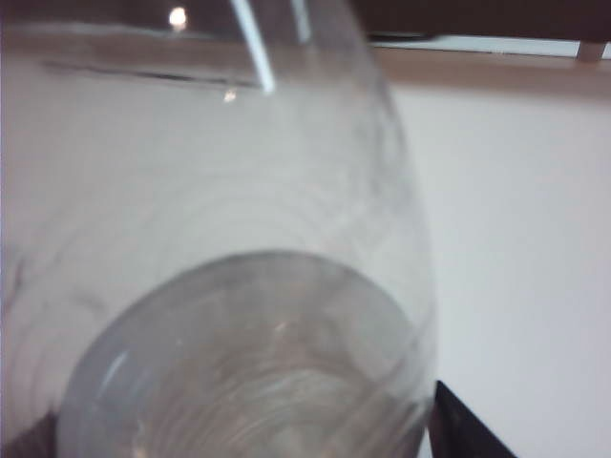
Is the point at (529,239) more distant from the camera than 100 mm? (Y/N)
Y

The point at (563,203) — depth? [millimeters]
Depth: 291 mm.

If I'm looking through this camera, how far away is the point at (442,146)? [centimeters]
Maybe 36.0 cm.

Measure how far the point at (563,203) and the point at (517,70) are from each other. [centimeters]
Approximately 22.5 cm.

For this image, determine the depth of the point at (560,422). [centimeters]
I'd estimate 18.7 cm.

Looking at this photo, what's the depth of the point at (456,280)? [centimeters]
25.1 cm, roughly.

